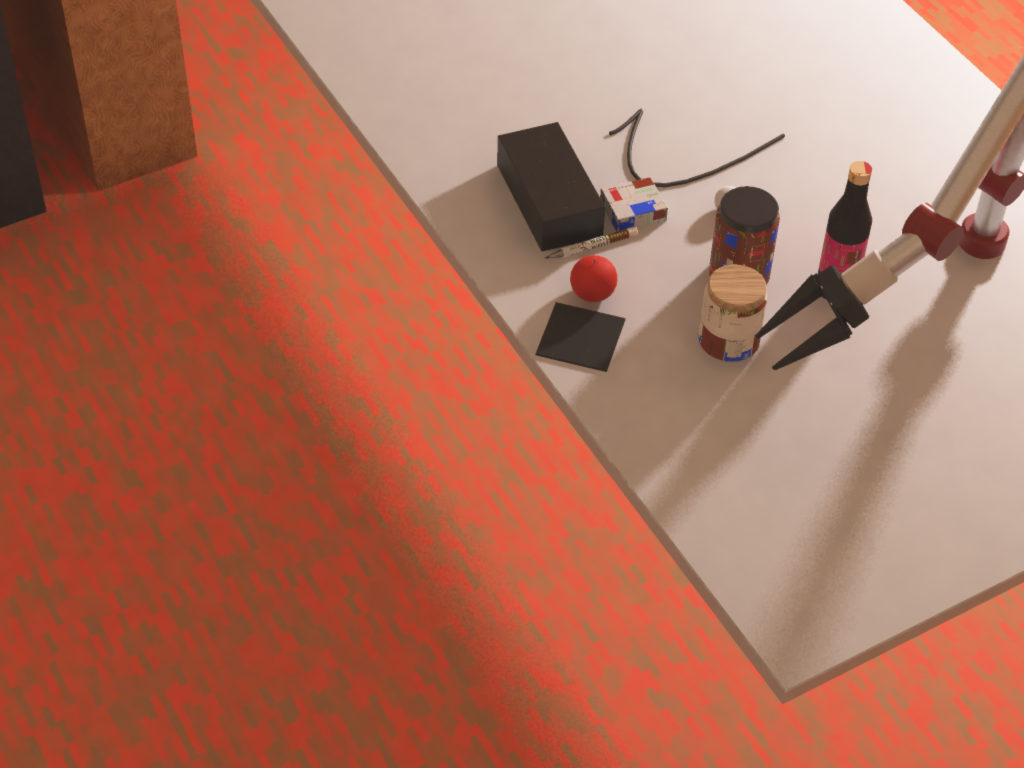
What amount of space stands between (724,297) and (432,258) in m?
1.476

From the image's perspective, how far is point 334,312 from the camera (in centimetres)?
392.9

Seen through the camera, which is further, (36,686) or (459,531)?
(459,531)

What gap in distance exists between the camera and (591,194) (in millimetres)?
2837

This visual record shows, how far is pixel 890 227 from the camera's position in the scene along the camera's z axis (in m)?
2.893

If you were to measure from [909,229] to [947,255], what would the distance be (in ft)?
0.201

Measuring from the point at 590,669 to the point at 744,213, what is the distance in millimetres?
1016

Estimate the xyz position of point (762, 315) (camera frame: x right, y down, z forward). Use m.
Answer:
(0.340, -0.093, 2.664)

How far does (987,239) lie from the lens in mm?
2830

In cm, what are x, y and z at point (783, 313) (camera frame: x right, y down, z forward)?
(35.8, -9.3, 258.6)

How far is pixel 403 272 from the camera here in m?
4.006

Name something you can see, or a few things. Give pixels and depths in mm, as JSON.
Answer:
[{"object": "bottle", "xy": [849, 222], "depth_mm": 2679}]

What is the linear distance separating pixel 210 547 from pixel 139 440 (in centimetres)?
29.3

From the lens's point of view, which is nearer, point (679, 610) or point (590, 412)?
point (590, 412)

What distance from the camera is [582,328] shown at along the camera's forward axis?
107.98 inches

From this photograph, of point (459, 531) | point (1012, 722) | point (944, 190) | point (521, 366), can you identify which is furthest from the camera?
point (521, 366)

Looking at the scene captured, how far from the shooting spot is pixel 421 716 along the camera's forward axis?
332.3cm

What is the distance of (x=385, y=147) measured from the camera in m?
2.985
